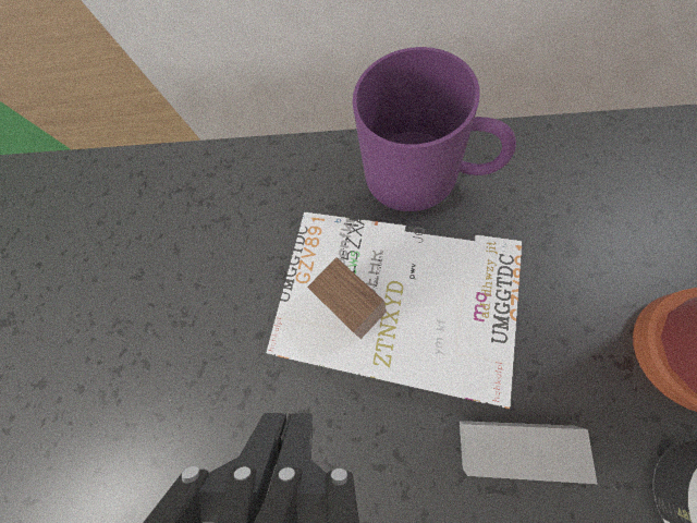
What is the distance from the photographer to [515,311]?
10.33 inches

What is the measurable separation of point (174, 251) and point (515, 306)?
0.324 m

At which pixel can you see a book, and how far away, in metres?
[426, 302], 0.274 metres

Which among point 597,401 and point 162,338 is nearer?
point 597,401

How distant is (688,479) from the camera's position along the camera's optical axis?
210mm

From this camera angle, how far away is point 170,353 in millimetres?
319

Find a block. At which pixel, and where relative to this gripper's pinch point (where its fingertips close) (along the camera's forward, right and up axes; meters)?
(349, 298), offset (0.103, 0.024, 0.038)

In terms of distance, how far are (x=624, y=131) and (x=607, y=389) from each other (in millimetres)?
237

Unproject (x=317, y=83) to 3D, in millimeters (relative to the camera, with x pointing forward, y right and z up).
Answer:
(711, -65, 371)

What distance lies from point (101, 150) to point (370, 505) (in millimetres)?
471

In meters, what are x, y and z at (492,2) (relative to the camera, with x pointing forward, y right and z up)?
(0.547, 0.231, 0.414)

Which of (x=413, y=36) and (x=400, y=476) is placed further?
(x=413, y=36)

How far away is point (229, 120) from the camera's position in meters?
0.826

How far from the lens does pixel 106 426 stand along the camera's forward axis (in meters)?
0.306

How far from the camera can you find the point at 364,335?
27.0cm

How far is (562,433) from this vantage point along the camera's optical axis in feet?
0.783

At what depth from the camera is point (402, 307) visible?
27.6 centimetres

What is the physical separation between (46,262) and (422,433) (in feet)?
1.385

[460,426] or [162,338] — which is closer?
[460,426]

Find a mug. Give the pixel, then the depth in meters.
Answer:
(420, 113), 0.324 meters
